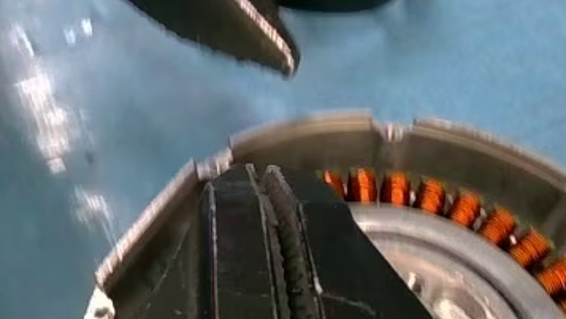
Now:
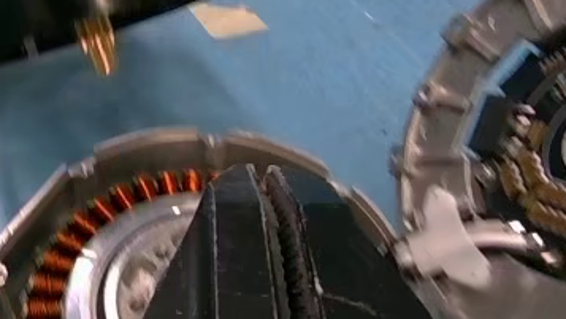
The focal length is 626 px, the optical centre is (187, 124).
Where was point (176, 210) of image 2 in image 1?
hidden
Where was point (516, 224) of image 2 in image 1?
out of view
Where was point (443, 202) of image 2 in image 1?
out of view
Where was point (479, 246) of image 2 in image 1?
out of view
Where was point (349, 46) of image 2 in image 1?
[558, 1]
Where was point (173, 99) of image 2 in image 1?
[329, 71]
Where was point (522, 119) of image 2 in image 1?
out of view
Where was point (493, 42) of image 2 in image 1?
out of view
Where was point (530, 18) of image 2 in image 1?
out of view
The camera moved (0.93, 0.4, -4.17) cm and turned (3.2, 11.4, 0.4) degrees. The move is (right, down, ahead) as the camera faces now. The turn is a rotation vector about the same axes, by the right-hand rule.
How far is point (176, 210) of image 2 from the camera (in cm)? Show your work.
Same point in image 1: hidden, so can't triangulate
Depth by eye ≈ 15.7 cm
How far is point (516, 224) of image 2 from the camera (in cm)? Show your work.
Same point in image 1: out of view, so can't triangulate
Depth by eye ≈ 12.9 cm
